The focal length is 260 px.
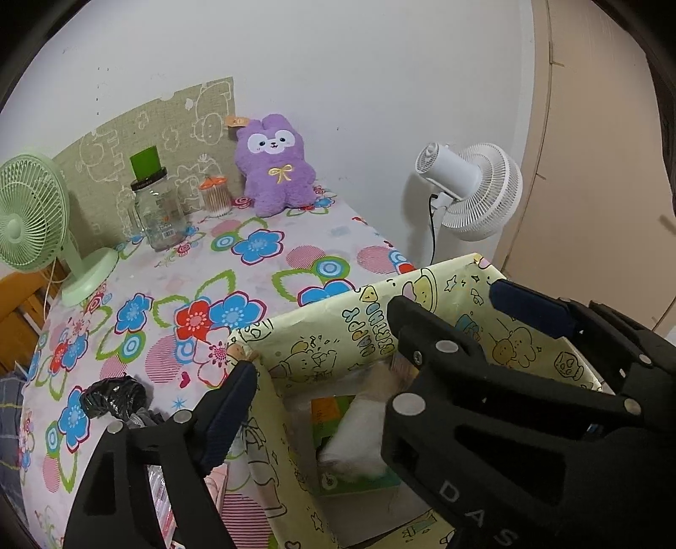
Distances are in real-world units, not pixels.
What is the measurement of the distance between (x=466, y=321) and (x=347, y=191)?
0.544m

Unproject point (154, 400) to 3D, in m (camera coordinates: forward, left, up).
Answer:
(0.198, 0.189, -0.107)

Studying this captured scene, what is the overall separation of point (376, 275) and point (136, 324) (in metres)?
0.329

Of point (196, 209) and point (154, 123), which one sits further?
point (196, 209)

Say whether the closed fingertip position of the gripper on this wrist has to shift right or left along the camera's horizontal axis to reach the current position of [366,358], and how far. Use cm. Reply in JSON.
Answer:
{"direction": "right", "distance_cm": 2.0}

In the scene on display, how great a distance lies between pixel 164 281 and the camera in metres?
0.330

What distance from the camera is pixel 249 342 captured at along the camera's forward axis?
138 millimetres

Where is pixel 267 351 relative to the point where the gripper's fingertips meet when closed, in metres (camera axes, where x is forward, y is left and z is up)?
(0.019, 0.044, 0.001)

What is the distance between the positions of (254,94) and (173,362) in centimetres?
51.4

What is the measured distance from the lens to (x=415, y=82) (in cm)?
49.5

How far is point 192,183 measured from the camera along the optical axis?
0.463 m

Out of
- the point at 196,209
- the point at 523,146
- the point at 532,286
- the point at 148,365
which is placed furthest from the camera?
the point at 532,286

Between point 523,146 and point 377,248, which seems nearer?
point 377,248

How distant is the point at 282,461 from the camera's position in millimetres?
109

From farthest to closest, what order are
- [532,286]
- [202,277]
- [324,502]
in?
[532,286], [202,277], [324,502]

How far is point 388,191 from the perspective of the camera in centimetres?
70.5

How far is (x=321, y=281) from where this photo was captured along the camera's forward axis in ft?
1.029

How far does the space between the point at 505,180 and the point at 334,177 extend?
42.0 cm

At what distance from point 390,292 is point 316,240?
23.7 cm

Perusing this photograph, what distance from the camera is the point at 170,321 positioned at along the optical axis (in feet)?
0.895

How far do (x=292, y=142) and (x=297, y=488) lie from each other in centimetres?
50.7

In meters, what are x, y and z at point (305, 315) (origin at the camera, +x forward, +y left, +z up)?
(0.147, 0.020, -0.012)

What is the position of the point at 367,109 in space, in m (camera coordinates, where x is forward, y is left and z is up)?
(0.514, -0.065, 0.453)

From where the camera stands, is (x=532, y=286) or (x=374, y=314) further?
(x=532, y=286)

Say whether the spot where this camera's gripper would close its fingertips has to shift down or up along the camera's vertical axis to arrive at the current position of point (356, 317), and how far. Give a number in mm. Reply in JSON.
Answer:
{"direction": "up", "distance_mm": 21}

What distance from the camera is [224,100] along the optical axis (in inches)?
14.86

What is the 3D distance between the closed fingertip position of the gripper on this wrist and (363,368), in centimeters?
7.8
